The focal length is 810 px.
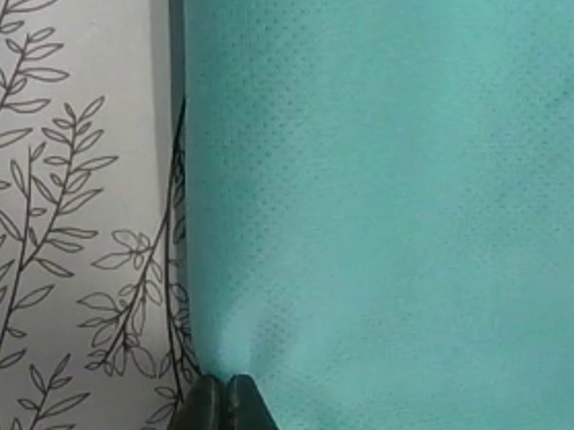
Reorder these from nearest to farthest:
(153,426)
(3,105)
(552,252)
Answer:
1. (3,105)
2. (153,426)
3. (552,252)

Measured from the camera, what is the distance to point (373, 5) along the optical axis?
14.2 cm

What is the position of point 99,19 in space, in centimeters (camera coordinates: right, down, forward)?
(-3.0, -3.1, 13.0)

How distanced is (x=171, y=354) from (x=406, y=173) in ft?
0.18

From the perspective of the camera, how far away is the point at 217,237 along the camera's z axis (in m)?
0.14

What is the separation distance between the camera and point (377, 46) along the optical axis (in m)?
0.14

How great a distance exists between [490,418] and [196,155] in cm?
8.7

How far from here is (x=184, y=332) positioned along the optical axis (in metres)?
0.15

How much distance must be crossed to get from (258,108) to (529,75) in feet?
0.18

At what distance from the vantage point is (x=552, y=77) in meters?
0.16

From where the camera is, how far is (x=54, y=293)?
0.14 metres

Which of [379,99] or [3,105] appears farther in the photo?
[379,99]

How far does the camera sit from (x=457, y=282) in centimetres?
16.1

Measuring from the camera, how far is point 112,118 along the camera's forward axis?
0.13 metres

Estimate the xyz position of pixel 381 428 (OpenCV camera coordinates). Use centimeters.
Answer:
(1.9, 4.3, 16.2)

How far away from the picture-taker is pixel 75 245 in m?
0.14

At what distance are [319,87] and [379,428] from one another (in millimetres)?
69

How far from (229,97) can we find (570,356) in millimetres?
96

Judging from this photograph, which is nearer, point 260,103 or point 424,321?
point 260,103

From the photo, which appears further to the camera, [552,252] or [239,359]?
[552,252]

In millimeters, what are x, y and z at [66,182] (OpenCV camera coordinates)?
(-36, -5, 133)

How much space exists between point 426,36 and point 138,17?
0.168 feet

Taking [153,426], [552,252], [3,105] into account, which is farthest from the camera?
[552,252]
